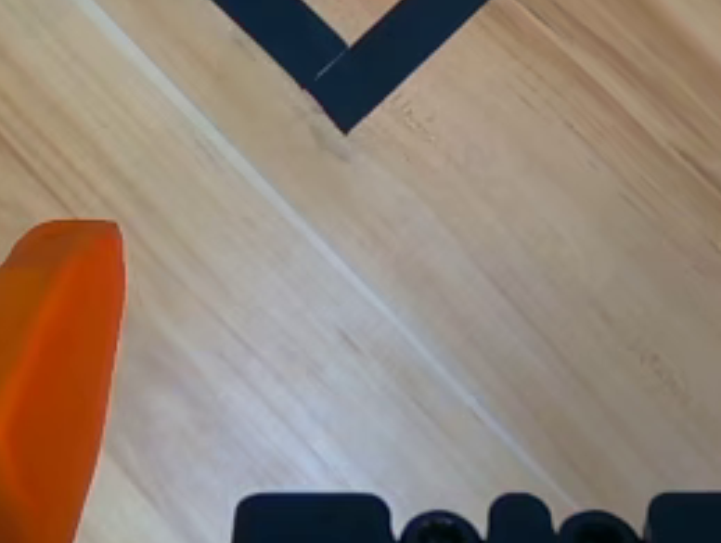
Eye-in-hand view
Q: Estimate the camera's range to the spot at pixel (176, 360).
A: The depth is 33.7 cm.
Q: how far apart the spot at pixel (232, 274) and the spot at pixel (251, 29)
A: The distance is about 7.8 cm.
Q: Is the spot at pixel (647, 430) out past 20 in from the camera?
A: no
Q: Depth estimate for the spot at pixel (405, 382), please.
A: It's 32.7 cm away.
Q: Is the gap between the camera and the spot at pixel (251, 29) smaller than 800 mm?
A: yes
